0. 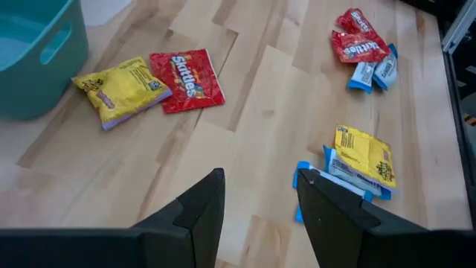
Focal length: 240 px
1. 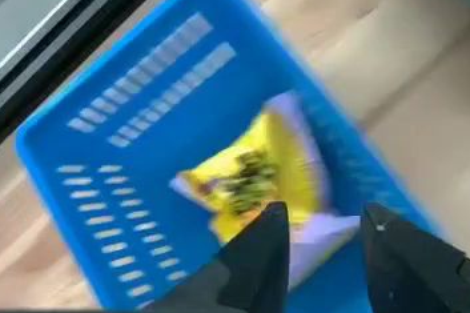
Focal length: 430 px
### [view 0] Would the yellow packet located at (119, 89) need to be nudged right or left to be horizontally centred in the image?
right

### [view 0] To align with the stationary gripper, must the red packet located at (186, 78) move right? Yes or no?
yes

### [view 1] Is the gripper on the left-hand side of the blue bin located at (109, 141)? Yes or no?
no

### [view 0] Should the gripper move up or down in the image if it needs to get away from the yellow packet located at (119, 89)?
down

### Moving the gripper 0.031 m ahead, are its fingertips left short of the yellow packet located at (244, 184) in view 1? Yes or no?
yes

